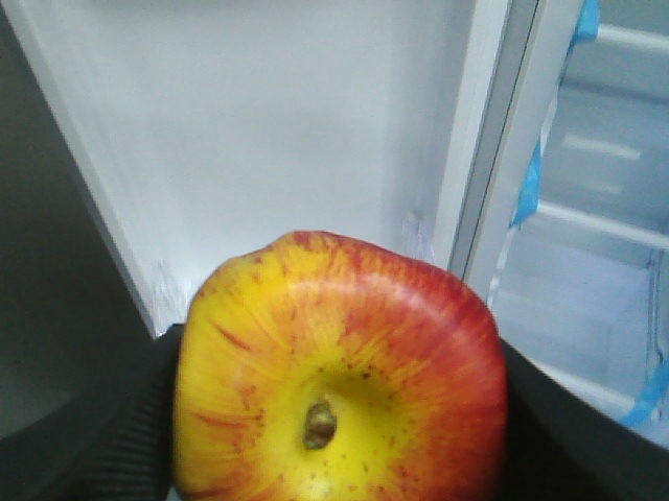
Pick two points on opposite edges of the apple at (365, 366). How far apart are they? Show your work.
Real size: about 5.9 cm
Opposite edges: (179, 366), (504, 366)
Size in the image = 504 - 179 = 325 px
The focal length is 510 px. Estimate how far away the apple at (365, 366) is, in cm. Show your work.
Distance = focal length * real size / size in the image = 510 * 5.9 / 325 = 9.3 cm
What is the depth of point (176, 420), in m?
0.092
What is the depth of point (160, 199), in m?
0.468
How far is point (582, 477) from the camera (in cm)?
6.6
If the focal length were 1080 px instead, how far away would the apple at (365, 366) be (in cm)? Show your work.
Distance = focal length * real size / size in the image = 1080 * 5.9 / 325 = 19.6 cm
